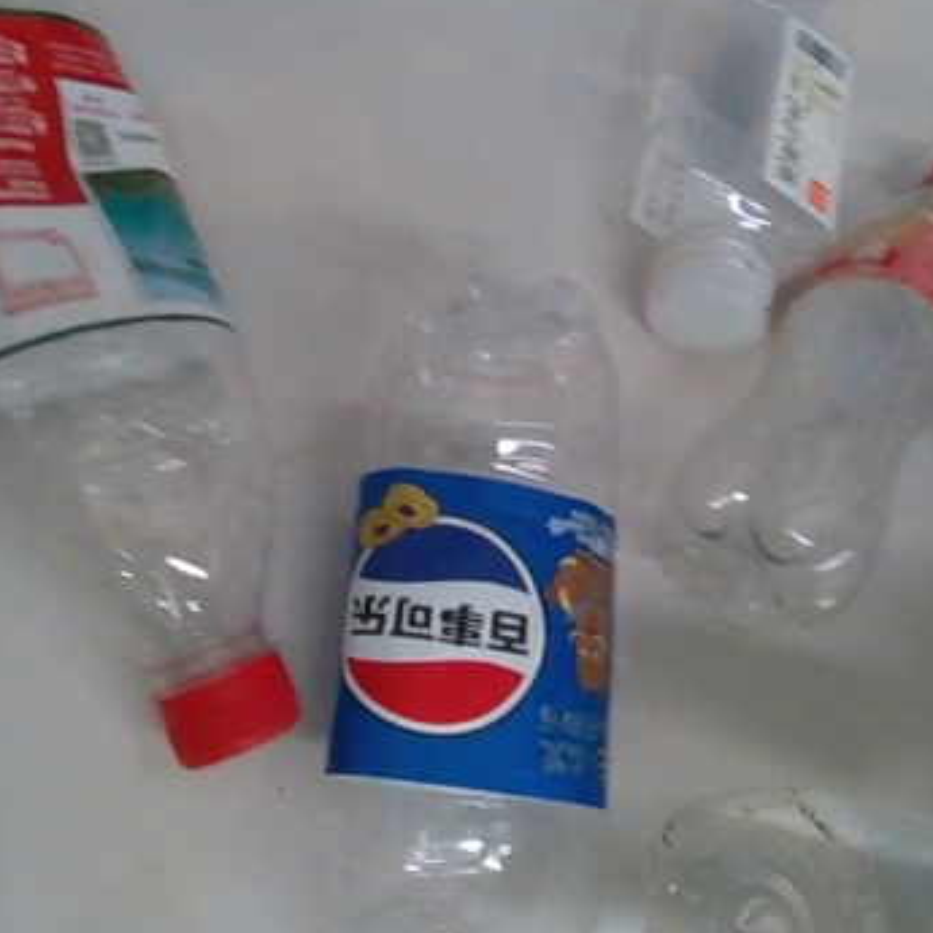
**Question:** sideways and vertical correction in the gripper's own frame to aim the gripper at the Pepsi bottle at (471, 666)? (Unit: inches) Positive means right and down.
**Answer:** (0.3, 3.6)

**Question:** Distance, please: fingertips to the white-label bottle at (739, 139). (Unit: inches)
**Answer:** 12.8

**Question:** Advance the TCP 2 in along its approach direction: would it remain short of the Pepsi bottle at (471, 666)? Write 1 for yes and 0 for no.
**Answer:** 1

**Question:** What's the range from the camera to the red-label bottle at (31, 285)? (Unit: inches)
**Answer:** 9.4

